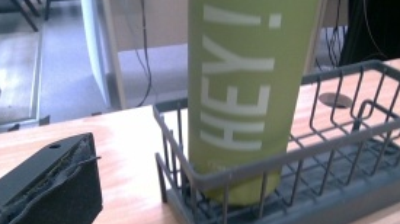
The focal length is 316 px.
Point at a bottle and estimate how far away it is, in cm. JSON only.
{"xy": [249, 75], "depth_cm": 16.3}
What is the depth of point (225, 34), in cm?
15.4
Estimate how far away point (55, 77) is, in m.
2.02
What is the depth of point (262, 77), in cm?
16.4
